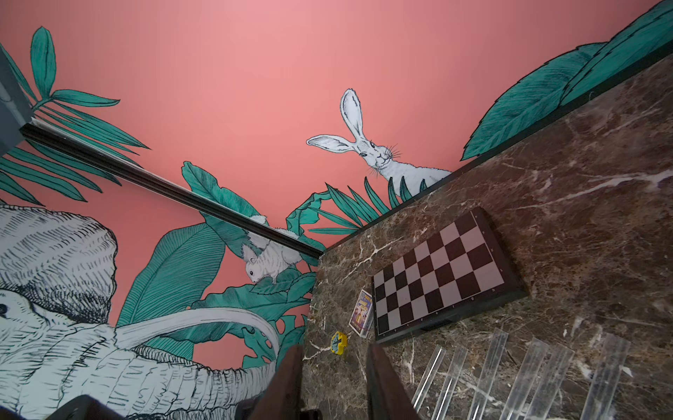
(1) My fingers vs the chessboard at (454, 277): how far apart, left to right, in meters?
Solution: 0.196 m to the right
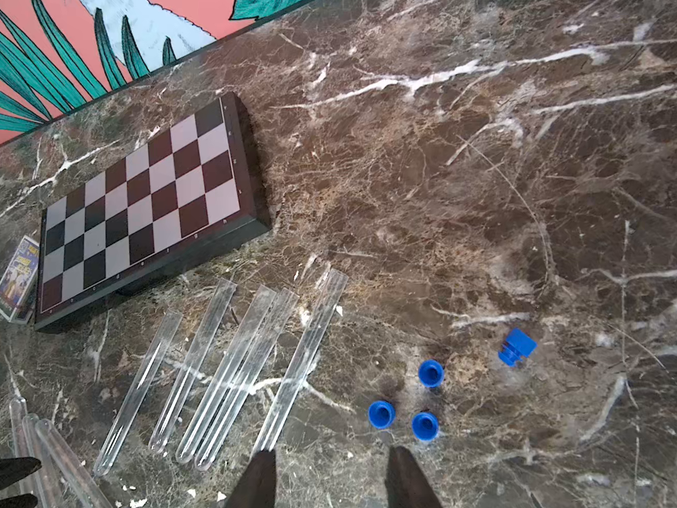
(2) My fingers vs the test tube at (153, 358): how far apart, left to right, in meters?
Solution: 0.168 m to the left
